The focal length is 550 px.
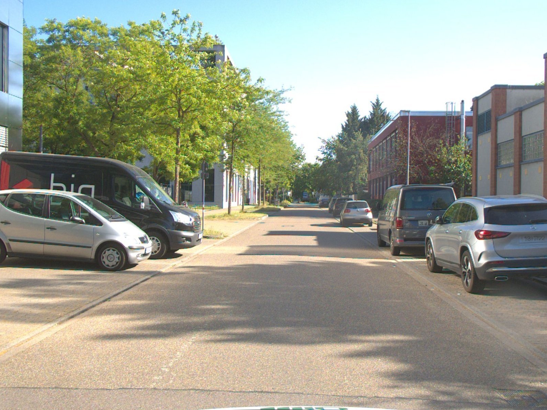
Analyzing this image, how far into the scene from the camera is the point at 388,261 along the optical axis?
1387cm

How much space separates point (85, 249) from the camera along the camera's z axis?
11728 mm

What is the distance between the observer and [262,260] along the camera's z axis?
1363 centimetres

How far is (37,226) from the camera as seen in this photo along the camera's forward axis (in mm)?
11750

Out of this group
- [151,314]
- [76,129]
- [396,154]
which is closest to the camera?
[151,314]

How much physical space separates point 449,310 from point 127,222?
7210 mm

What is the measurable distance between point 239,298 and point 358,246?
9.81 metres

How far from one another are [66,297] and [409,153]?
43.1 metres

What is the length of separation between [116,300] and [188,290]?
3.95 ft

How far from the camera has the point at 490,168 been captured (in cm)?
2535

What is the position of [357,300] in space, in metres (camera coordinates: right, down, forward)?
(1.28, 1.39, 8.45)

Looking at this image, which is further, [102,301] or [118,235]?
[118,235]

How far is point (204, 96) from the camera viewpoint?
22.7 meters

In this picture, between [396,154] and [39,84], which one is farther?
[396,154]

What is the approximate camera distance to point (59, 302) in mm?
8106

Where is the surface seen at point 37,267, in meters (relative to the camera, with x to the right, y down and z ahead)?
(-4.98, 1.25, 11.67)

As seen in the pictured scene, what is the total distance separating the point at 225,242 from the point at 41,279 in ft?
29.8

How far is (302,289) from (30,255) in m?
6.29

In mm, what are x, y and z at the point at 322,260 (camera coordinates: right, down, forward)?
(1197, 1309, 13602)

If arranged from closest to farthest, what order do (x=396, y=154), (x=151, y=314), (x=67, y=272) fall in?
(x=151, y=314)
(x=67, y=272)
(x=396, y=154)

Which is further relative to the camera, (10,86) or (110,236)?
(10,86)

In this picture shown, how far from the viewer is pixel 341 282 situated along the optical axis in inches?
406

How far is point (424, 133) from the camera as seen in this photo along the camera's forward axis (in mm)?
48324
